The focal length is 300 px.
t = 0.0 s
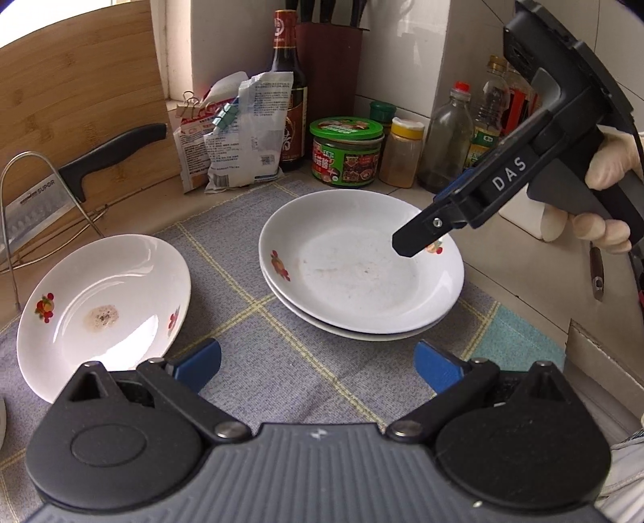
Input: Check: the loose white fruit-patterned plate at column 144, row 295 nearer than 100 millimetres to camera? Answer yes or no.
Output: No.
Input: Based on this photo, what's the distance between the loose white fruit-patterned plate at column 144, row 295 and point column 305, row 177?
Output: 279 millimetres.
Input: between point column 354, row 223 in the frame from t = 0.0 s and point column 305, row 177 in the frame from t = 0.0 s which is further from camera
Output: Point column 305, row 177 in the frame from t = 0.0 s.
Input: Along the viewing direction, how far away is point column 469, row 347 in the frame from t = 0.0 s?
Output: 228 millimetres.
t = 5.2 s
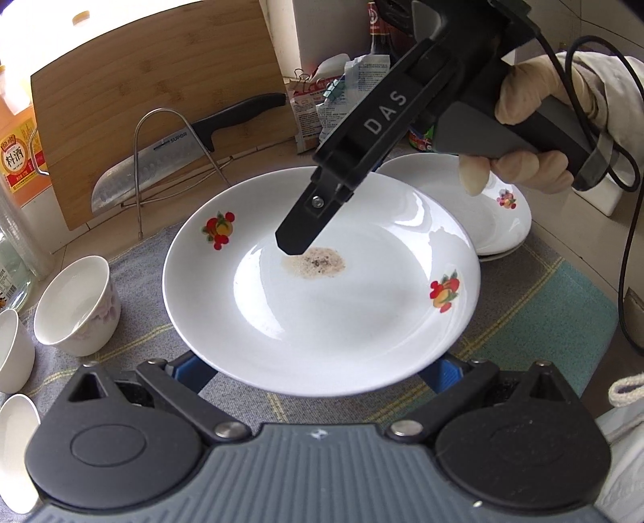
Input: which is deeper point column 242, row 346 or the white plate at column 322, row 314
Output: The white plate at column 322, row 314.
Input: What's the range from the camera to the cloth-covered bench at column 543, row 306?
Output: 219 millimetres.
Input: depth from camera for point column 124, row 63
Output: 258 millimetres.
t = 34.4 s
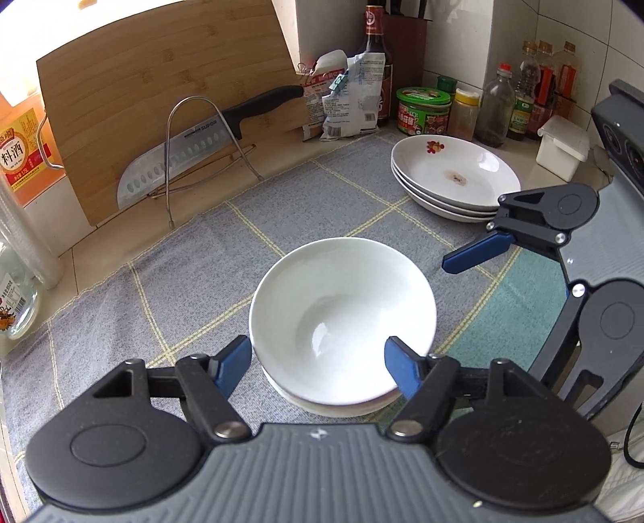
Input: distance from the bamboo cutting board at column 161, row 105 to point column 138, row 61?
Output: 75 millimetres.
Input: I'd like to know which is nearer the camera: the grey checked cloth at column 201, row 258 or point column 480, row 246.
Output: Point column 480, row 246.
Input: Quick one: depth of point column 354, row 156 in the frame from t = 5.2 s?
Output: 101 millimetres.
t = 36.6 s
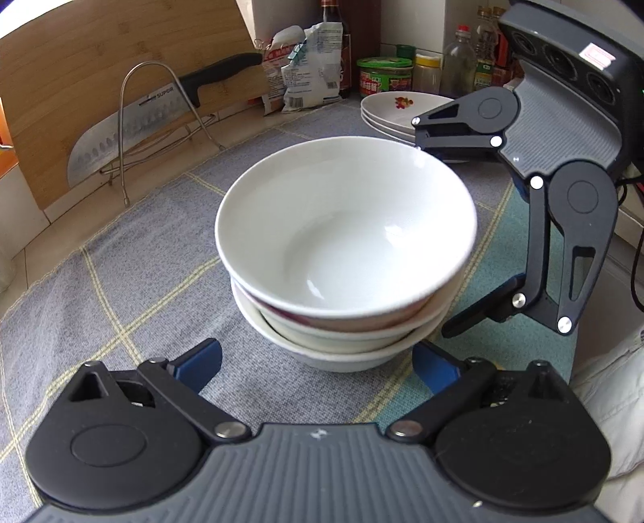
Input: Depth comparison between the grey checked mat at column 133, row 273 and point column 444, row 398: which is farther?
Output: The grey checked mat at column 133, row 273.
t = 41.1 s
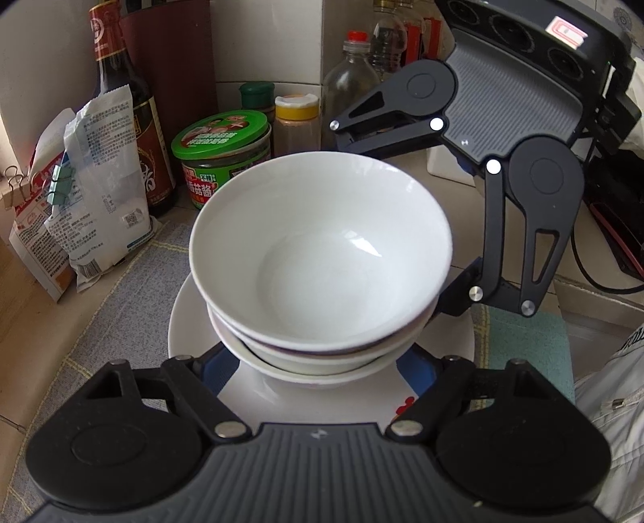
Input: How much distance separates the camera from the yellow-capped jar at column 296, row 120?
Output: 285 millimetres.
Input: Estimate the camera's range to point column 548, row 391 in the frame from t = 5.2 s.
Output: 69 millimetres.
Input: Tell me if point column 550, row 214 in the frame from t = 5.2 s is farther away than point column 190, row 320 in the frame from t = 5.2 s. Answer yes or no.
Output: Yes.
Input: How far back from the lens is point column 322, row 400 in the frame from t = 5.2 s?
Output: 200 millimetres.
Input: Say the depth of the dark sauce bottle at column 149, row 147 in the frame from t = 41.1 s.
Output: 241 millimetres.
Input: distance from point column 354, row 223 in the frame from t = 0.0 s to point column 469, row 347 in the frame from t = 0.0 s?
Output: 172 millimetres.
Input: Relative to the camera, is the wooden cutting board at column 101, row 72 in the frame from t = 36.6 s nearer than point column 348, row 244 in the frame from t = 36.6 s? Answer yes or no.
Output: No.
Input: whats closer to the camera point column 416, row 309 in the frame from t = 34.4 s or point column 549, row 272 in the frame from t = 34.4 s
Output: Point column 416, row 309 in the frame from t = 34.4 s.
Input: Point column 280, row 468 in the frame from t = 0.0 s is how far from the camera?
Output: 49 millimetres.
